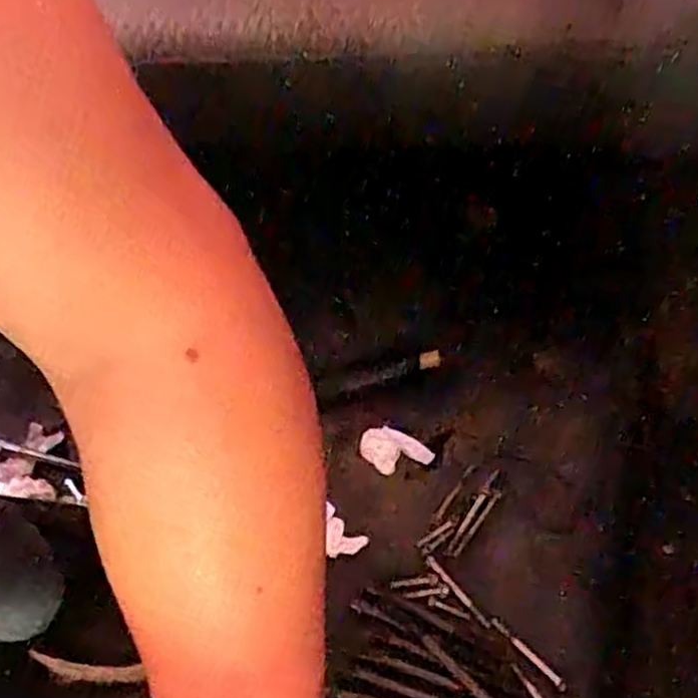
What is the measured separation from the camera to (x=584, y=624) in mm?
507

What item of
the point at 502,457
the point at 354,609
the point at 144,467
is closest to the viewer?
the point at 144,467

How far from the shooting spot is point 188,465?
0.776ft

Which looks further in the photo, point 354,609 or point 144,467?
point 354,609

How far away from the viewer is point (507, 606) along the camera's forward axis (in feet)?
1.735

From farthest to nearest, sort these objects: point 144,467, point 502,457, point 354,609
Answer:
point 502,457, point 354,609, point 144,467

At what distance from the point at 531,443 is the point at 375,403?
13.4cm

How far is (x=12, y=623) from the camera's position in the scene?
42.2 cm

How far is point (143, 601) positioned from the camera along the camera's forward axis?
259 mm

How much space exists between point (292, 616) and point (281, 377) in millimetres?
85

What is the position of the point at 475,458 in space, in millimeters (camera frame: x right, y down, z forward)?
(102, 89, 582)

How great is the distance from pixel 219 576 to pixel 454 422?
1.229 ft

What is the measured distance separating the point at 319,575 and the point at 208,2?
353 millimetres

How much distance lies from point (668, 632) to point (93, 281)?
1.485 ft

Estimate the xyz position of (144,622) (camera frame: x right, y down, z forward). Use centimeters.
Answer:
(-7.3, 9.9, 26.2)

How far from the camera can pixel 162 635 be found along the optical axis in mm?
257

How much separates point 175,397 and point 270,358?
0.038 meters

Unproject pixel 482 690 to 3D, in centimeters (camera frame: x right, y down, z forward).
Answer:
(8.8, 22.6, 46.1)

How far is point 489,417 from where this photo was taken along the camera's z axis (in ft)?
1.920

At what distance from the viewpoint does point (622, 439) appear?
1.766 feet

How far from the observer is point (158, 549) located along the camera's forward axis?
248 mm

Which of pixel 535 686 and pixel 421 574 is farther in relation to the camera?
pixel 421 574
